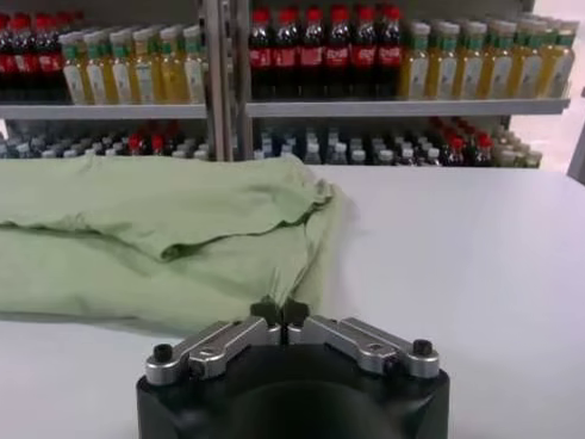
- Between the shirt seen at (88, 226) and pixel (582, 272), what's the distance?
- About 14.7 inches
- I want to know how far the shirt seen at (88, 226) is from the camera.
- About 12.6 inches
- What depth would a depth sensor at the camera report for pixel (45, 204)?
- About 14.5 inches
